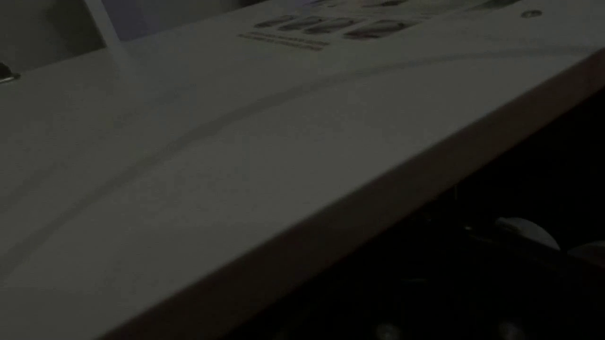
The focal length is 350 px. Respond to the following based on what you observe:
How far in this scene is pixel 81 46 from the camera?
0.58m

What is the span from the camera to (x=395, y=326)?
69mm

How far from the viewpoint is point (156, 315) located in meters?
0.07

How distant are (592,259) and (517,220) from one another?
19.9cm

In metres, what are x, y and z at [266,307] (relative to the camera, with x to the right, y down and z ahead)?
(-0.010, 0.035, 0.088)

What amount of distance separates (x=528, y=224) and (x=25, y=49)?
127.2cm

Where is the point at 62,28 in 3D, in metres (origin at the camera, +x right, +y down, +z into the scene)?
(-0.388, -0.229, 0.555)

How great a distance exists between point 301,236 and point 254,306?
2.1 cm

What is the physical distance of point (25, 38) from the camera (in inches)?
21.10

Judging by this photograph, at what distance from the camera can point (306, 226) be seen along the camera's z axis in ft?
0.29

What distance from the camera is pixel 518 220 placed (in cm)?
106.6

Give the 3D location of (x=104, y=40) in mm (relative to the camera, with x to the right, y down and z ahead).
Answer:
(-246, -161, 428)

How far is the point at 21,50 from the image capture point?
1.763 ft

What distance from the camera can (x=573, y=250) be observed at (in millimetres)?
955

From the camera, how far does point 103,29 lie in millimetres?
426

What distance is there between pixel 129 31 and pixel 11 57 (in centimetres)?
18.3
